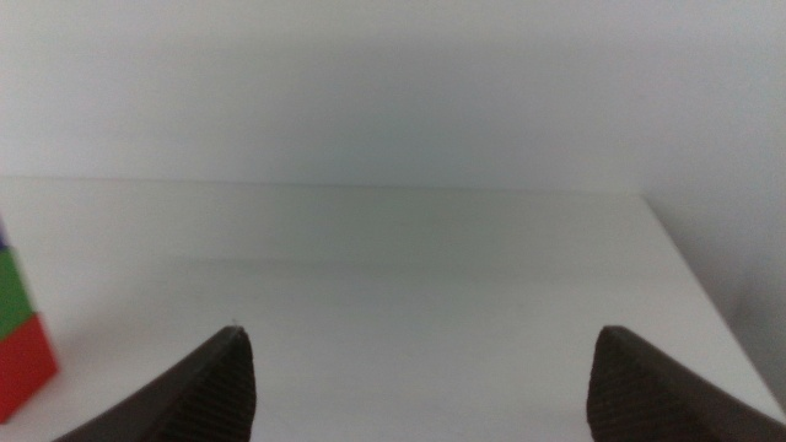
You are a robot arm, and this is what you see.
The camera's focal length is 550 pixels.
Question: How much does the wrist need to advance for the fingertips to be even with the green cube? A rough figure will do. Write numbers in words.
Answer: Eight inches

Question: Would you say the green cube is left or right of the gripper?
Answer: Left

